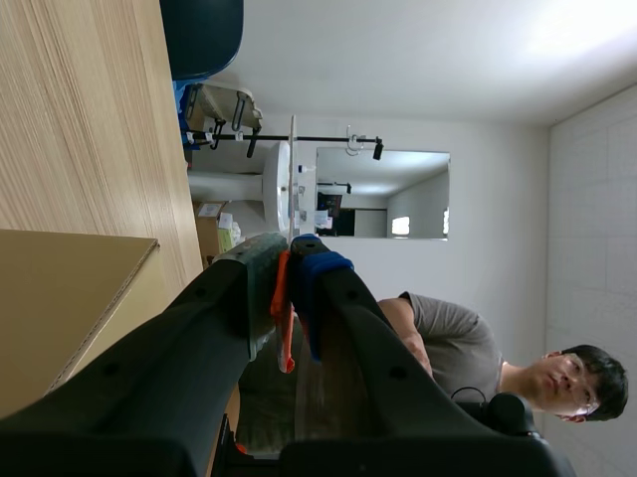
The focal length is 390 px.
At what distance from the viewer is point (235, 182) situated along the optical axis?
7.434ft

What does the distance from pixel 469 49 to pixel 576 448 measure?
2306 millimetres

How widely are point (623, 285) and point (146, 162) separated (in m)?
2.307

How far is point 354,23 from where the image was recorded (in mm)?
1484

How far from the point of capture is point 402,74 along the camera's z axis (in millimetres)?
1888

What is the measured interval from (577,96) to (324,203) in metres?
1.574

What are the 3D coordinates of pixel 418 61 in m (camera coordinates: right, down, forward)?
(0.429, -0.800, 1.764)

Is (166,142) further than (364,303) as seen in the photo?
Yes

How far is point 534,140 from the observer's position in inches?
99.16

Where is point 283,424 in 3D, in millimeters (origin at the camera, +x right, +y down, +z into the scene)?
(-109, 497, 1016)

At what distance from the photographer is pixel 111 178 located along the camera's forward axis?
1.110ft

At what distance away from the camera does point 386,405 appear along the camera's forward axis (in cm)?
5.9

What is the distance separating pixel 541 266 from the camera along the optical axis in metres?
2.542

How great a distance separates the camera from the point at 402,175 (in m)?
2.669

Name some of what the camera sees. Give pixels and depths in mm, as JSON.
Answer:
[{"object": "person", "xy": [458, 349], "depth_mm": 1003}]

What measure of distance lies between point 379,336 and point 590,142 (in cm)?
262.4

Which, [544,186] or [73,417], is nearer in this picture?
[73,417]

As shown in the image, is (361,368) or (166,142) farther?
(166,142)
